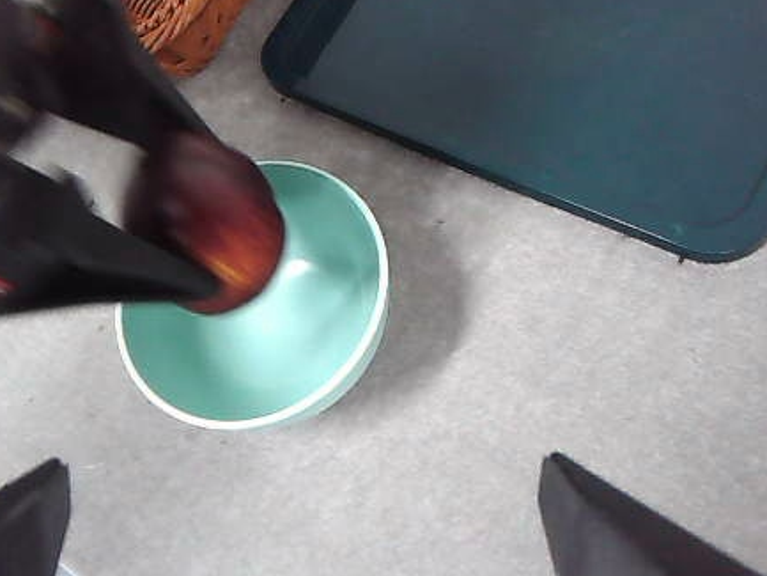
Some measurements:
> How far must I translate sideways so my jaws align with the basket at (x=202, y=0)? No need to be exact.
left 5cm
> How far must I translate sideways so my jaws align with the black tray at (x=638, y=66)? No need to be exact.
right 15cm
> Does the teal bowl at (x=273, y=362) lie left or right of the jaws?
left
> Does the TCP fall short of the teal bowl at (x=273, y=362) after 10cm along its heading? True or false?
true
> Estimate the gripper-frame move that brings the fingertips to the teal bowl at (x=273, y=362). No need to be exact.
left 1cm, down 9cm, forward 22cm
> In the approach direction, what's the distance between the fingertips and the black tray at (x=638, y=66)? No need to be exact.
28cm
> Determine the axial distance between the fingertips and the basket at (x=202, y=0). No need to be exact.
32cm
